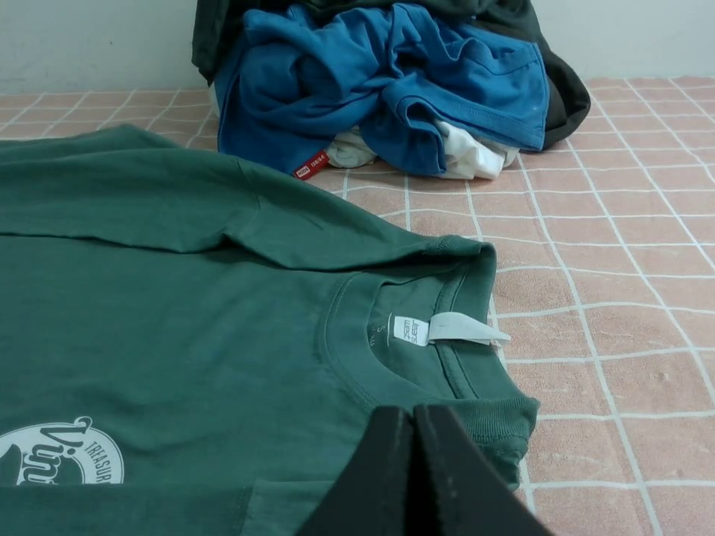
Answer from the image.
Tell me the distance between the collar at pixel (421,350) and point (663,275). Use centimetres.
~17.3 cm.
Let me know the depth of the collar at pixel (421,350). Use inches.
~13.6 in.
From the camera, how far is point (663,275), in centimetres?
~41.0 cm.
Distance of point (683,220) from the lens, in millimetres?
~459 mm.
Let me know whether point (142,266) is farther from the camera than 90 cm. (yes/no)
No.
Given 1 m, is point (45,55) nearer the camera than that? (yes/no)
Yes.
